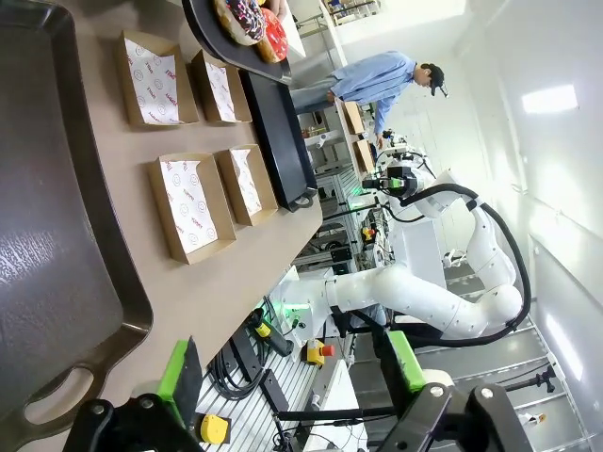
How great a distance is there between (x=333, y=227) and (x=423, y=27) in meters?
2.945

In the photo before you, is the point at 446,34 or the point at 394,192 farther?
the point at 446,34

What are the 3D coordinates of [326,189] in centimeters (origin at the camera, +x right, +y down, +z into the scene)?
(19.4, -30.9, 257.7)

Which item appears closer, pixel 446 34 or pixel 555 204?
pixel 555 204

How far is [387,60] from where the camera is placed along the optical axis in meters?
2.218

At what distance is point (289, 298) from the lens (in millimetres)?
1025

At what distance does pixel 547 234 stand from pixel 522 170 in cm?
80.0

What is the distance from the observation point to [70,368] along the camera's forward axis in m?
0.246

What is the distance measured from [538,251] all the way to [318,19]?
372.5cm

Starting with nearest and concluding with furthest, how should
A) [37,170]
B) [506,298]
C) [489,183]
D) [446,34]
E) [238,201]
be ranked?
[37,170], [238,201], [506,298], [446,34], [489,183]

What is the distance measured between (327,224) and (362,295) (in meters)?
1.682

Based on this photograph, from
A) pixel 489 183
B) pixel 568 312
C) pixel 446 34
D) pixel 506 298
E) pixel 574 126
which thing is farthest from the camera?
pixel 489 183

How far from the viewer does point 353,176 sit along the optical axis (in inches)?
108.41

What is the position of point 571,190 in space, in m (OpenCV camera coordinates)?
(2.437, -0.358, 2.374)

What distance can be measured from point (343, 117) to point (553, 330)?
11.158ft

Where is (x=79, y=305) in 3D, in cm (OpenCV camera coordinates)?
(-21.5, 7.3, 27.7)

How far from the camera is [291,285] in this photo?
1061 mm

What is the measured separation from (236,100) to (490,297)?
0.822 m

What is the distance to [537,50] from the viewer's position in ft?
7.044

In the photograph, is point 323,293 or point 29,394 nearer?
point 29,394

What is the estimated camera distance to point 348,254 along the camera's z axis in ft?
8.589

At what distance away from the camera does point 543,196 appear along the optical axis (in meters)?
2.991

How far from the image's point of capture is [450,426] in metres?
0.085
